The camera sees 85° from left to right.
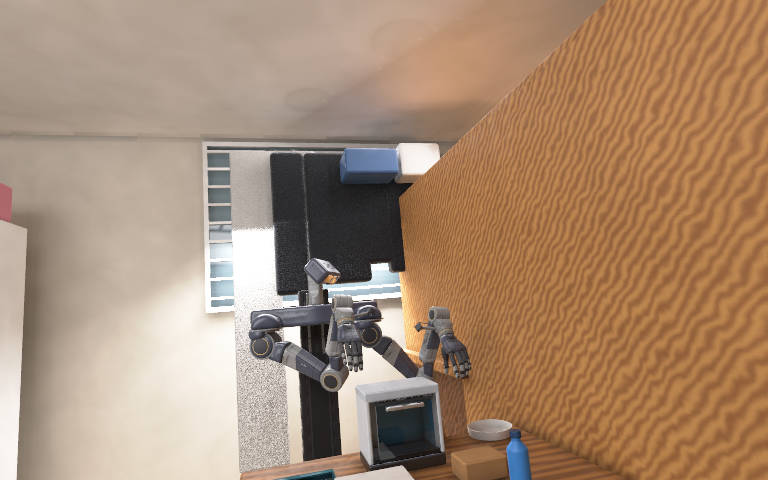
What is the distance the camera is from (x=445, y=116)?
10.227ft

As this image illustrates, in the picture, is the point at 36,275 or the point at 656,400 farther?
the point at 36,275

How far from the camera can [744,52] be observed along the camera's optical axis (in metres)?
0.784

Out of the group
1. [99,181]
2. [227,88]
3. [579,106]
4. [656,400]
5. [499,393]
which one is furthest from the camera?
[99,181]

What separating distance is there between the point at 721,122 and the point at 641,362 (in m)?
0.573

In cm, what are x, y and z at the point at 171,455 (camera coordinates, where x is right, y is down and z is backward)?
(-137.7, 139.6, -272.9)

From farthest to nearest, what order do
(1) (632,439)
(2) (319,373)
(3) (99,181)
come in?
(3) (99,181) → (2) (319,373) → (1) (632,439)

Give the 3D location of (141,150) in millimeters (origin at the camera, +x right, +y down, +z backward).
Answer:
(-1726, -637, -2997)

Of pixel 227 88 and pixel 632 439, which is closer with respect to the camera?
pixel 632 439

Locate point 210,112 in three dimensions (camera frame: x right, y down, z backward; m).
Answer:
(-1.133, -0.832, -2.750)

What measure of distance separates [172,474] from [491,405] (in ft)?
7.202

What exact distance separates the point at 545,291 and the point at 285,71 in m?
1.830

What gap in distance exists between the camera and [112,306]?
109.82 inches

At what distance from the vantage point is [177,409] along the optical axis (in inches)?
109.49

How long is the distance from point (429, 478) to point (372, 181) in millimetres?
1998

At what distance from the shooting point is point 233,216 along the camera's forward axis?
274.6cm

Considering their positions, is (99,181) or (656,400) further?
(99,181)

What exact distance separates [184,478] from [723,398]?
2.986 meters

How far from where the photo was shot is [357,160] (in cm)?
267.0

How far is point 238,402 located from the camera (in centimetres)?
256.9

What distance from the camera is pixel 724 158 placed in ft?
2.712

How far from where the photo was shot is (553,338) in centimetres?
136.4

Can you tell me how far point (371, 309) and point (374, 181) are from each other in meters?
1.494
